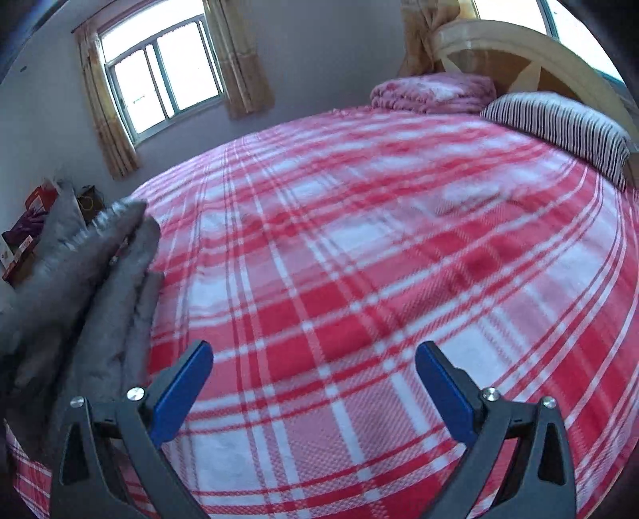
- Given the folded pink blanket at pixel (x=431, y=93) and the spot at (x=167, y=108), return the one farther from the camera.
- The spot at (x=167, y=108).
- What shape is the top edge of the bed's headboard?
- A curved arch
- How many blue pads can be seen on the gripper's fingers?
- There are two blue pads.
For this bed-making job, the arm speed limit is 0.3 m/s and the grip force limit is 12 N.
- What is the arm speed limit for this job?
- 0.3 m/s
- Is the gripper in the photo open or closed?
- Open
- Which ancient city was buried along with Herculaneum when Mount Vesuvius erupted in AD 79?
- Pompeii
